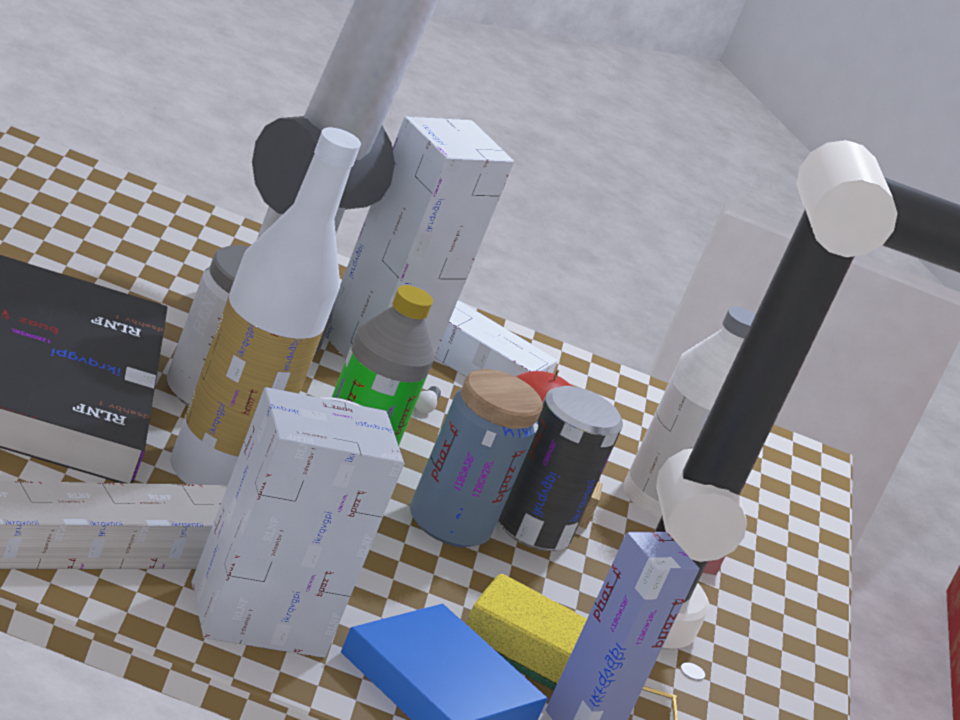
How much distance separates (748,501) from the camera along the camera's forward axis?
2440 mm

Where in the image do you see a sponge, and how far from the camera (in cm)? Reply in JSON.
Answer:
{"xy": [526, 629], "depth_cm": 206.0}

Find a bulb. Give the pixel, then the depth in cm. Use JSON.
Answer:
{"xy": [428, 400], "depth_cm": 235.4}

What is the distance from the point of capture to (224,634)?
1966 millimetres

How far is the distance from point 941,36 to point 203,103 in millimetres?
1430

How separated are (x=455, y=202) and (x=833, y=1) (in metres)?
3.233

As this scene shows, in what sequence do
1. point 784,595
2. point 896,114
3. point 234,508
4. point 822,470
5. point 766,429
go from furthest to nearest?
1. point 896,114
2. point 822,470
3. point 784,595
4. point 766,429
5. point 234,508

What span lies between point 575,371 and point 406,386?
1.185 feet

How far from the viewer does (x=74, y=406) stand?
82.89 inches

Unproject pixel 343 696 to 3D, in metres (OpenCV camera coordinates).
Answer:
(-0.097, 0.238, 1.964)

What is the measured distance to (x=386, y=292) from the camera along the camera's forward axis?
2.352m

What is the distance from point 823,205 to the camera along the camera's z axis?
6.548 ft

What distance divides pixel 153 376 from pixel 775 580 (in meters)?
0.554

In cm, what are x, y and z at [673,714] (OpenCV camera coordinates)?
(14.6, 26.7, 209.5)

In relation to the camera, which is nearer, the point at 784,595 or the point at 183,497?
the point at 183,497

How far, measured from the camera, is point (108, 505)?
1.993 meters

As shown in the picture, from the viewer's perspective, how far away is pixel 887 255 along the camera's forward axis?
16.819 feet

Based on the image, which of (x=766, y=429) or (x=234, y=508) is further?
(x=766, y=429)

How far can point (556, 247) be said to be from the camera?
4.626 meters
